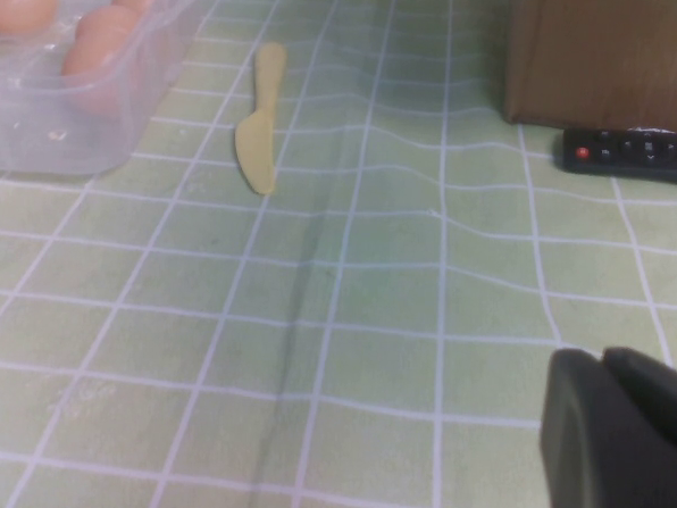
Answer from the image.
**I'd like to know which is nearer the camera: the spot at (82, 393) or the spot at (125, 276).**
spot at (82, 393)

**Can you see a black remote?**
Yes

